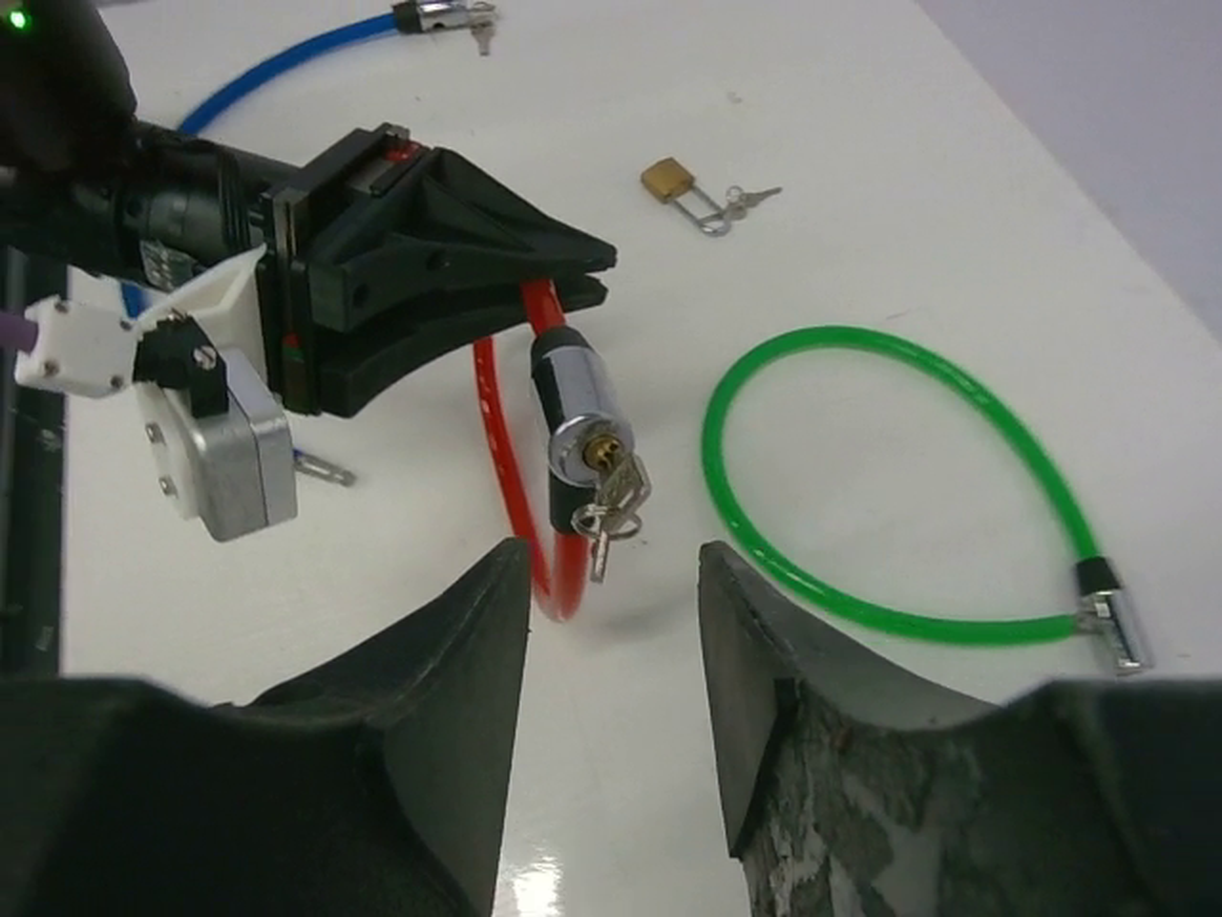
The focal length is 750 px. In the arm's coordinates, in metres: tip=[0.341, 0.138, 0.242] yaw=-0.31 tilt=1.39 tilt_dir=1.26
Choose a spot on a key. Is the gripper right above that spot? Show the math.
Key: at (739, 201)
Where the gripper would land: (613, 751)
Error right in the image ≈ 0.086 m
Error up in the image ≈ 0.367 m
Image right, in the arm's axes = (cos(yaw), sin(yaw)) = (cos(-0.31), sin(-0.31)) = (0.952, -0.305)
Image up, in the arm's axes = (-sin(yaw), cos(yaw)) = (0.305, 0.952)
Move = error right × image right + error up × image up = 0.086 × (0.952, -0.305) + 0.367 × (0.305, 0.952) = (0.194, 0.323) m
Target = tip + move = (0.341, 0.138) + (0.194, 0.323) = (0.535, 0.461) m
Length of the move = √(0.194² + 0.323²) = 0.377 m
Lined up (within 0.02 m)? 0.377 ≥ 0.02, so no
